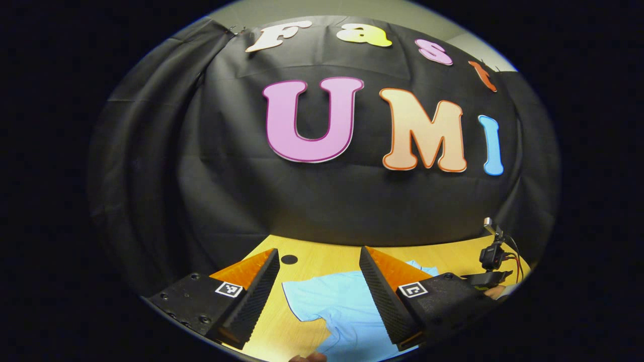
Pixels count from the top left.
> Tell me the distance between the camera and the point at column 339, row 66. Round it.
15in
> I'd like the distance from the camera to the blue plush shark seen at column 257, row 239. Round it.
not found
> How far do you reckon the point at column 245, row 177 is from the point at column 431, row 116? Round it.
25in
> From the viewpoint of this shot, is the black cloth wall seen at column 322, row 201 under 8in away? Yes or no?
no
